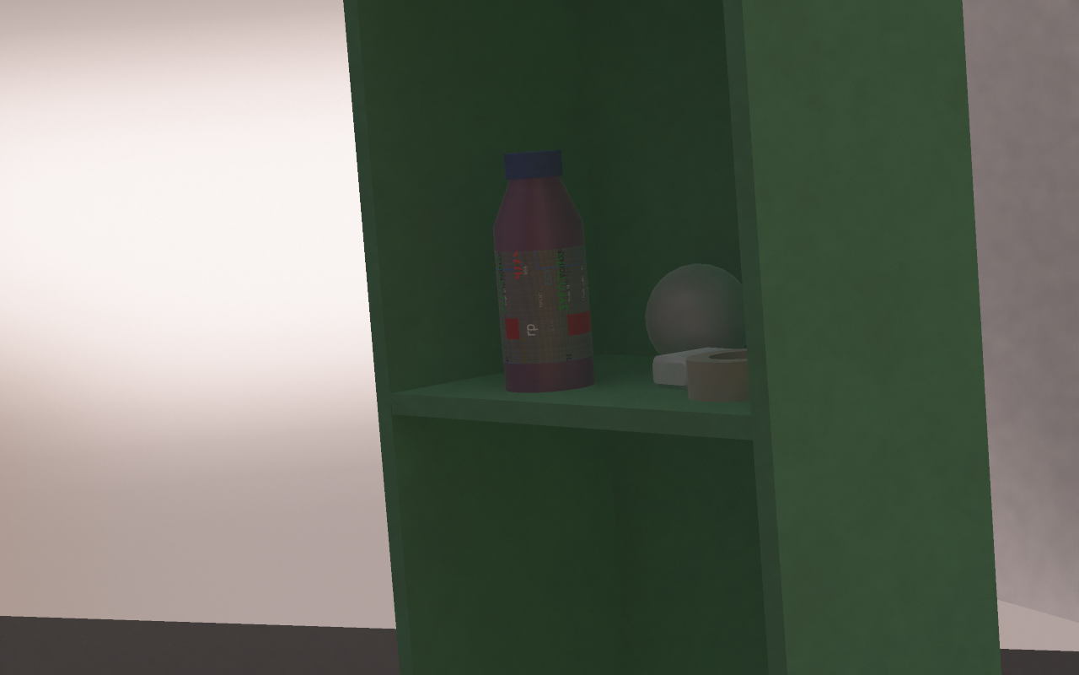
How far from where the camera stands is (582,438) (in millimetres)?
1379

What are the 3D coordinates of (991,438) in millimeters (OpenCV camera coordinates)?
(1218, 271, 6466)

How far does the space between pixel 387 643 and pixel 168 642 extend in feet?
2.21

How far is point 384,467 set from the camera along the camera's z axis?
129.0cm

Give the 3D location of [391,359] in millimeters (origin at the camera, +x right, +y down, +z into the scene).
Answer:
(-79, 12, 1280)

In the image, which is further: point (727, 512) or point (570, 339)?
point (727, 512)

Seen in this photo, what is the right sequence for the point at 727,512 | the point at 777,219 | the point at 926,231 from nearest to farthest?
the point at 777,219, the point at 926,231, the point at 727,512

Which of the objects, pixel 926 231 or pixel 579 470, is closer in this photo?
pixel 926 231

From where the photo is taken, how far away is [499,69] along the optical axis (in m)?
1.33

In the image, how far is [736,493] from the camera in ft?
4.35

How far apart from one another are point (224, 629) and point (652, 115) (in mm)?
5740

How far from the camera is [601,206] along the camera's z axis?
1374 mm

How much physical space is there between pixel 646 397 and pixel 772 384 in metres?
0.11

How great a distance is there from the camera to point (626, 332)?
1.37 m

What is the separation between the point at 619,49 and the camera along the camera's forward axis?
1.35m

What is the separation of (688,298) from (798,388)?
159mm

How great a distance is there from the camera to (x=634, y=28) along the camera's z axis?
52.64 inches

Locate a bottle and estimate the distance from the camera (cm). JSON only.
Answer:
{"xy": [542, 278], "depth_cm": 122.8}
